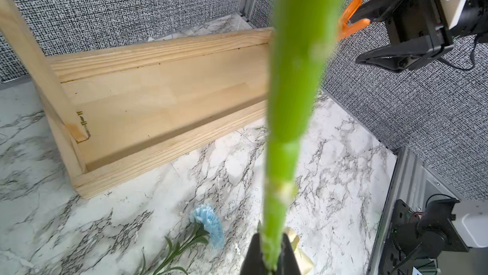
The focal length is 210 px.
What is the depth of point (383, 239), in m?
0.456
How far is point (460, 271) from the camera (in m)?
0.486
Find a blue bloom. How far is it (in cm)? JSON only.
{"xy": [203, 215], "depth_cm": 31.1}
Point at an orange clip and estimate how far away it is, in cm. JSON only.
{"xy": [365, 23], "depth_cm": 27.8}
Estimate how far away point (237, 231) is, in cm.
36.7
